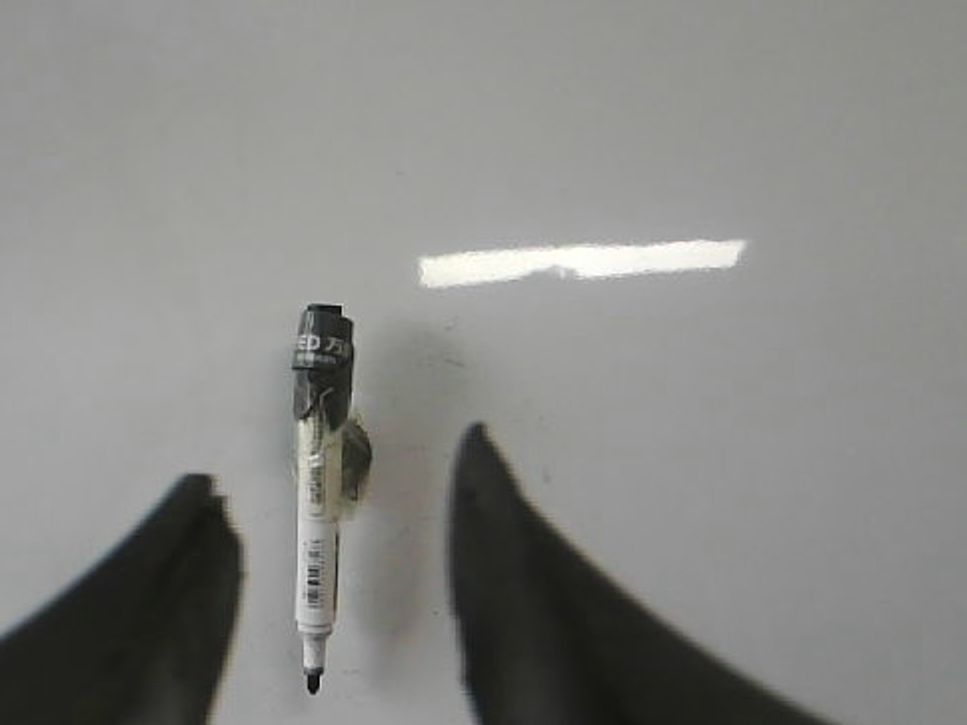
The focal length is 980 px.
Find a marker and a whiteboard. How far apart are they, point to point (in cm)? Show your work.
Marker: at (316, 494), depth ≈ 33.8 cm
Whiteboard: at (668, 64), depth ≈ 36.8 cm
Gap across the image ≈ 20.3 cm
Depth gap = 36.8 - 33.8 = 3.0 cm
Total distance = √(gap across the image² + depth gap²) = √(20.3² + 3.0²) = 20.5 cm
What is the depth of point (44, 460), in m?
0.370
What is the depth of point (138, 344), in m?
0.370
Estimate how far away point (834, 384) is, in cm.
36.5
